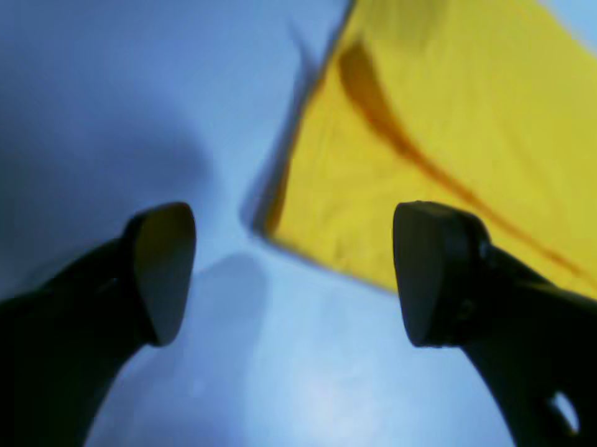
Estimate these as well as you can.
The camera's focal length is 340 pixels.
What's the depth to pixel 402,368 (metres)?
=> 0.181 metres
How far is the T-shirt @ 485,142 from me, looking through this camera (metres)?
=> 0.258 metres
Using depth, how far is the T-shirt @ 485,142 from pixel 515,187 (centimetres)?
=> 4.2 centimetres
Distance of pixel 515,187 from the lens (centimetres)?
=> 26.1 centimetres
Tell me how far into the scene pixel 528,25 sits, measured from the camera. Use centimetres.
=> 32.9 centimetres
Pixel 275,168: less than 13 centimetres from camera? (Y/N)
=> N
